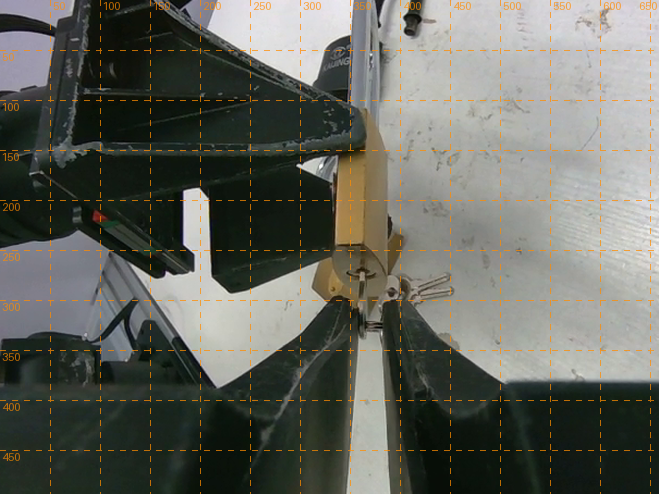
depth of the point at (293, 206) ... 8.0 inches
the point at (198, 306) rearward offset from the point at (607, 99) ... 10.8 inches
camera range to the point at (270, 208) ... 8.1 inches
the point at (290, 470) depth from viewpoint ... 2.1 inches
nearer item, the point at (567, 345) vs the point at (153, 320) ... the point at (567, 345)
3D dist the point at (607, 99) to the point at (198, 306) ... 16.2 inches
